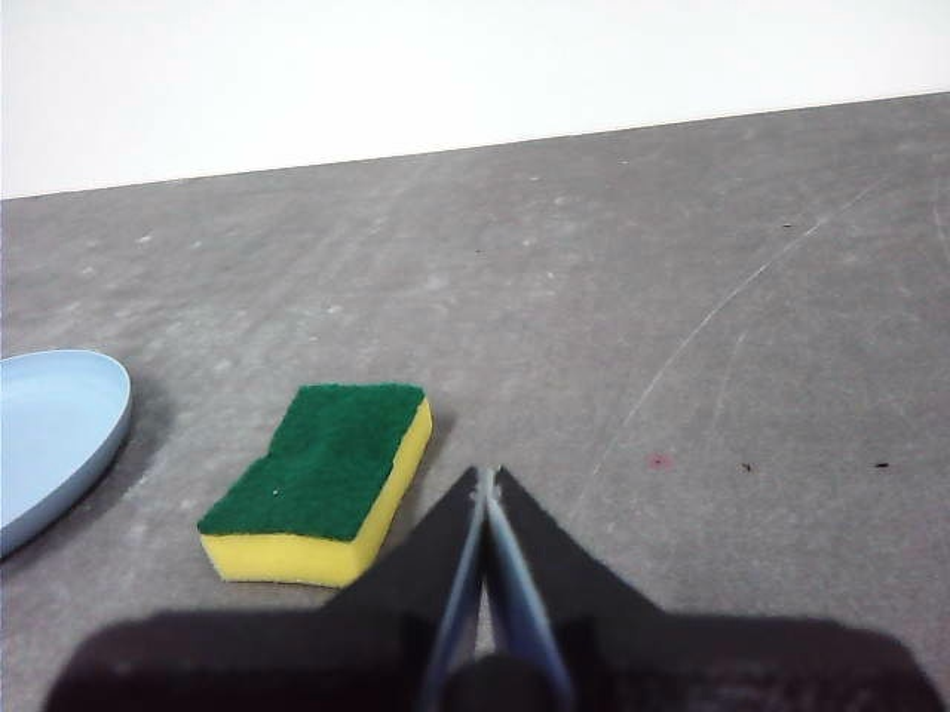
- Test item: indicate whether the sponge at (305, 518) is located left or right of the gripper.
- Left
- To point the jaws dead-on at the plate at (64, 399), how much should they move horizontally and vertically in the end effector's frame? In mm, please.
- Left: 263 millimeters, down: 106 millimeters
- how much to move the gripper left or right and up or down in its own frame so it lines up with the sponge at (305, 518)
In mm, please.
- Left: 71 millimeters, down: 84 millimeters
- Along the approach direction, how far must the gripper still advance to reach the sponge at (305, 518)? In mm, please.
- Around 108 millimeters
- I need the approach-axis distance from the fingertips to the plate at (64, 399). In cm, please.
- Around 26.6 centimeters
